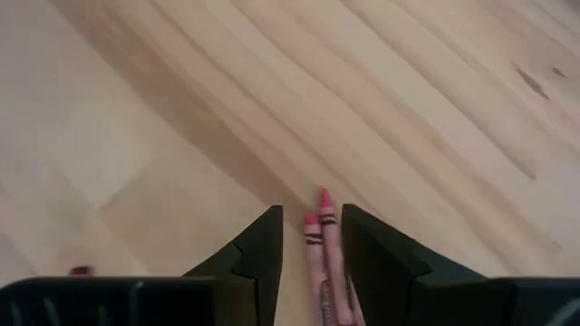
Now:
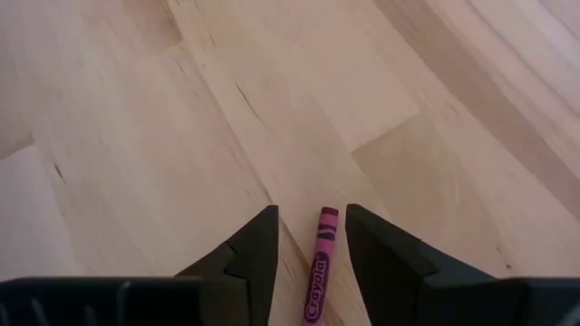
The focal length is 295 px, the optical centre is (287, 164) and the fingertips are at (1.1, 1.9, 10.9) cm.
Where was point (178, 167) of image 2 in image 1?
out of view
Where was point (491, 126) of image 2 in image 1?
[216, 160]
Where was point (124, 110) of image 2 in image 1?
out of view
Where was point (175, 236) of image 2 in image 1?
out of view
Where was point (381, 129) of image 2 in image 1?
[120, 183]
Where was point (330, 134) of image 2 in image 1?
[80, 201]
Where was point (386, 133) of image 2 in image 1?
[125, 186]
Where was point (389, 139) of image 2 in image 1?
[129, 191]
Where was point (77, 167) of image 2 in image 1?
out of view
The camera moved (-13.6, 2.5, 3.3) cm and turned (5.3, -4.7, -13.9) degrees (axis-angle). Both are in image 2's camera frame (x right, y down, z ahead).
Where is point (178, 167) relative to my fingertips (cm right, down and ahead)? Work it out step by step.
Match in image 1: out of view, so can't triangulate
Depth: about 14.6 cm
Right of the camera = (x - centre x) * depth / focal length = (178 - 287) * 14.6 / 295 = -5.4 cm
Down from the camera = (y - centre y) * depth / focal length = (167 - 164) * 14.6 / 295 = 0.1 cm
From the fingertips = (right, down, depth) - fingertips = (-5.4, 0.1, 14.6) - (1.1, 1.9, 10.9) = (-6.5, -1.8, 3.7) cm
Between the fingers? no
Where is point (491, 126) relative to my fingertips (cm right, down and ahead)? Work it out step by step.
Match in image 1: (216, 160)
Lens distortion: small
Without the rotation = (216, 160) rotated by (-5.3, 4.7, 13.9) degrees = (241, 173)
Disparity in x = 241 - 491 = -250 px
Pixels from centre = 241 - 287 = -46 px
Depth = (focal length * move right - pixels from centre * move ahead) / disparity = (295 * (-13.6) - (-46) * 3.3) / (-250) = (-4012 - (-151.8)) / (-250) = -3860.2 / (-250) = 15.4 cm
Right of the camera: about 10.8 cm
Down from the camera: about -2.0 cm
From the fingertips = (right, down, depth) - fingertips = (10.8, -2.0, 15.4) - (1.1, 1.9, 10.9) = (9.7, -3.9, 4.5) cm
Between the fingers? no
